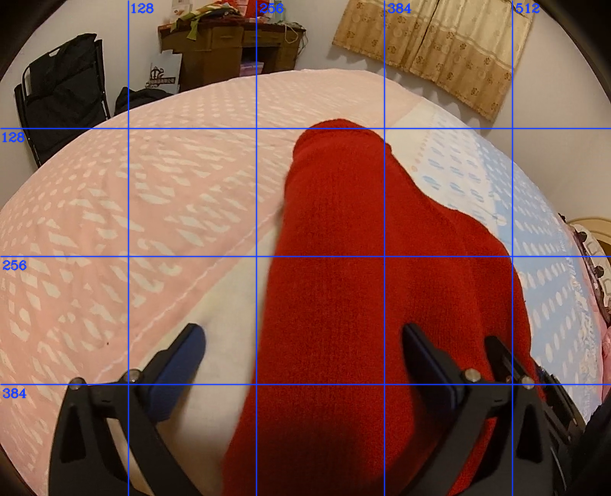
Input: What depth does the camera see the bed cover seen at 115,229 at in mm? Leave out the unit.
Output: 126
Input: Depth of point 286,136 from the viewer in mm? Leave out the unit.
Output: 231
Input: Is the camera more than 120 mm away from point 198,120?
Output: Yes.
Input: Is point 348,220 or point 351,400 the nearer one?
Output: point 351,400
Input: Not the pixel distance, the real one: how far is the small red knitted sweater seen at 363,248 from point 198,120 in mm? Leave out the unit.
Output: 249
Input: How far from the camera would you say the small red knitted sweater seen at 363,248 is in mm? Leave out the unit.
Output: 98
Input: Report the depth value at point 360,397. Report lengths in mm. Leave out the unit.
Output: 68
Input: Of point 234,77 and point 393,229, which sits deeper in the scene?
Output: point 234,77
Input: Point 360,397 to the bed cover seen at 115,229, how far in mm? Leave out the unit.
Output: 174
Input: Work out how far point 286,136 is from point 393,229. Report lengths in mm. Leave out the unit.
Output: 178
